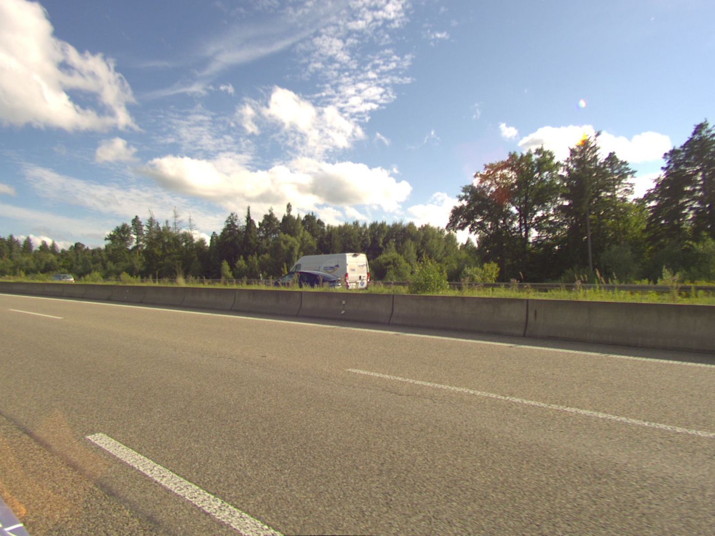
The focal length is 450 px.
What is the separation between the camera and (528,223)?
7017cm

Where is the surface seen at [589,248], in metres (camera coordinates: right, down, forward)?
(31.94, -2.67, 63.68)

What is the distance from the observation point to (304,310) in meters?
14.1

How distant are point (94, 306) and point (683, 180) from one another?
224 feet

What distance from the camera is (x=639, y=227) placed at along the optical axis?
71193mm

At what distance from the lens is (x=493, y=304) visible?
10424 mm

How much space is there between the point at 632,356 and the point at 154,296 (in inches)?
732

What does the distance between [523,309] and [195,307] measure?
12.7 m

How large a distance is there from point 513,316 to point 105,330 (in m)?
9.95

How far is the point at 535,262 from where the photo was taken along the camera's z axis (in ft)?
230

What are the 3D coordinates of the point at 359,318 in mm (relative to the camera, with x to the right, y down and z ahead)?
(52, 1391, 12576)

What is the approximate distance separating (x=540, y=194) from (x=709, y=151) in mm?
19209

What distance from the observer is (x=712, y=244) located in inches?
2054

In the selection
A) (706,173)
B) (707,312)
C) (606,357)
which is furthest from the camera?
(706,173)

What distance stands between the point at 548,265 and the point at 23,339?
6715cm

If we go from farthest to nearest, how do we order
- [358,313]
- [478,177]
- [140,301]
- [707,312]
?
[478,177] > [140,301] > [358,313] > [707,312]

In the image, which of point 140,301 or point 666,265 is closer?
point 140,301

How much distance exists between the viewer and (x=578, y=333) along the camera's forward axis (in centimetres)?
920

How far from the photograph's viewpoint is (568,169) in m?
65.4

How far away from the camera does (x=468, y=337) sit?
9.86m

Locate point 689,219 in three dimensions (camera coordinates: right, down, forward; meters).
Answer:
(46.01, -6.61, 64.80)

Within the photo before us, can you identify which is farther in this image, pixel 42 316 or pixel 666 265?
pixel 666 265

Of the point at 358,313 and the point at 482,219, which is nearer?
the point at 358,313
